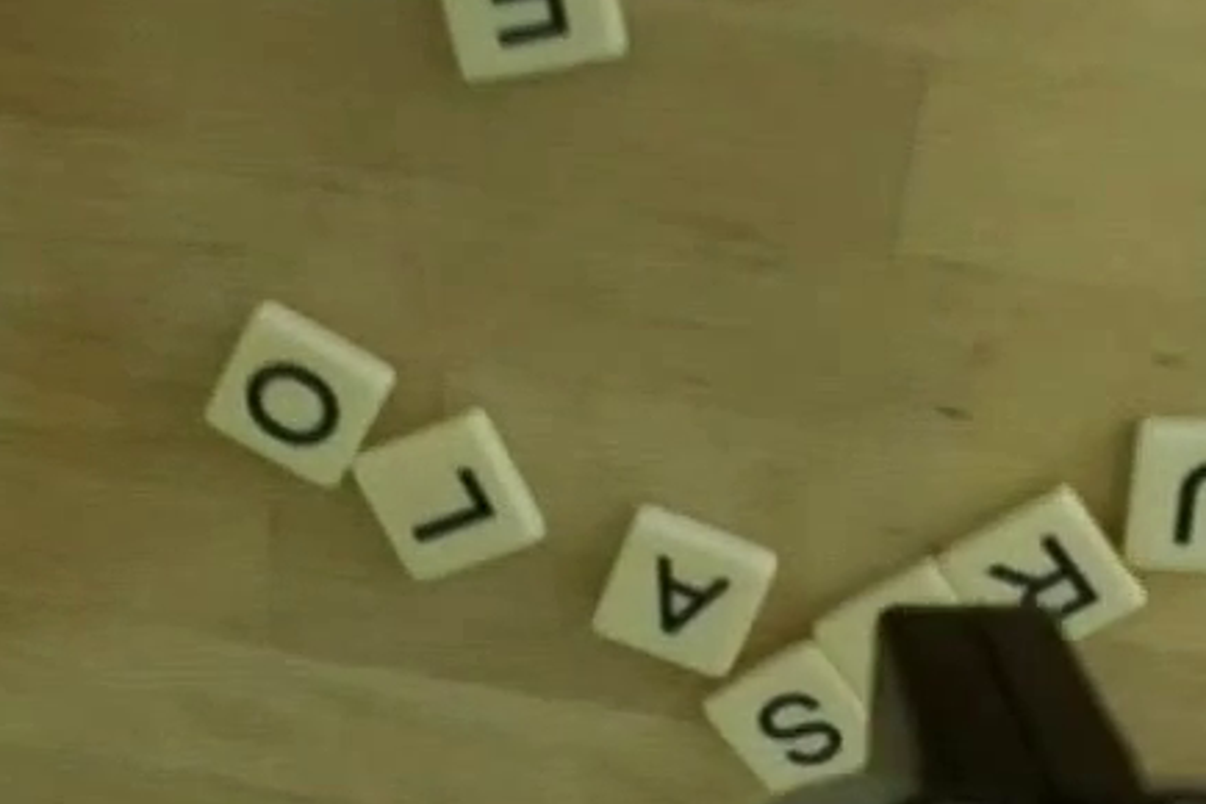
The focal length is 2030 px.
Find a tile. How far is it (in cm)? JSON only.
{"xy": [686, 594], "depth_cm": 25.8}
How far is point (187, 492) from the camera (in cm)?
26.5
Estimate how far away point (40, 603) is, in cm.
27.7
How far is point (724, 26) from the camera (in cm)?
22.4
